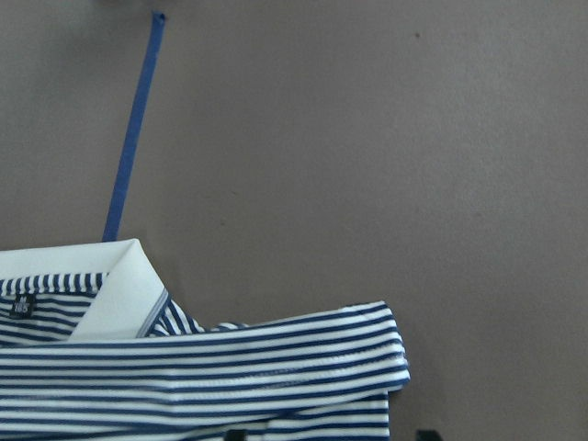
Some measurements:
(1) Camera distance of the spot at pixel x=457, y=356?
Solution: ~22.5 cm
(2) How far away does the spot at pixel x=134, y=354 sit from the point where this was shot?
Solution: ~23.4 cm
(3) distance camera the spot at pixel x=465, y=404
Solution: ~21.8 cm
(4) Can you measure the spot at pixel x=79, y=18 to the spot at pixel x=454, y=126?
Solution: ~28.9 cm
